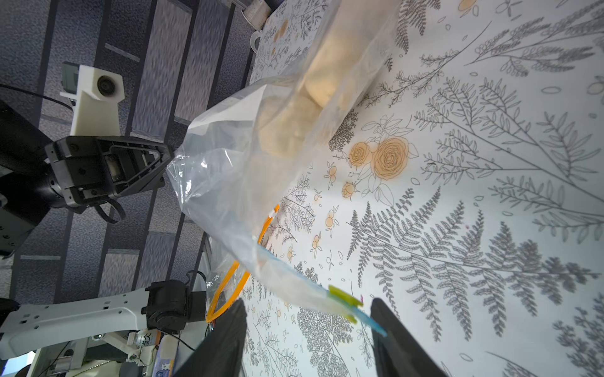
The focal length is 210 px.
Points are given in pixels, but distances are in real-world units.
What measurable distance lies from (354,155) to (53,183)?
0.35 meters

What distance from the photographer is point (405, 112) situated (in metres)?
0.20

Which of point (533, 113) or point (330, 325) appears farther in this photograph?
point (330, 325)

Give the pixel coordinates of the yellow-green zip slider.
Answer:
(343, 302)

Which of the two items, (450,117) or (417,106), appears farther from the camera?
(417,106)

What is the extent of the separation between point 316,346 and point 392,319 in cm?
19.9

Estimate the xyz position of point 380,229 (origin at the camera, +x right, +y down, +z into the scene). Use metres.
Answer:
(0.072, 0.035, 0.201)

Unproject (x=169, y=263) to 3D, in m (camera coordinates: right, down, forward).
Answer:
(-0.482, 0.243, 0.751)

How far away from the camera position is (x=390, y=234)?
0.19 metres

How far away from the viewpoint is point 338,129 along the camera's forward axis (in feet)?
0.91

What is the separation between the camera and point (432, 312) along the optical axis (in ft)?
0.50

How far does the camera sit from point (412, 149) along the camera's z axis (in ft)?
0.62

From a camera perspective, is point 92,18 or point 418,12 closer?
point 418,12

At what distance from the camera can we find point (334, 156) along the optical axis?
0.27 m

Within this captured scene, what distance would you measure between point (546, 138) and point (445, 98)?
7.0 cm

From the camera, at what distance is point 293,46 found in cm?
44.8

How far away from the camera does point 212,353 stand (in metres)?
0.07

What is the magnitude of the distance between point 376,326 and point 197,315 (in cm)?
53.0
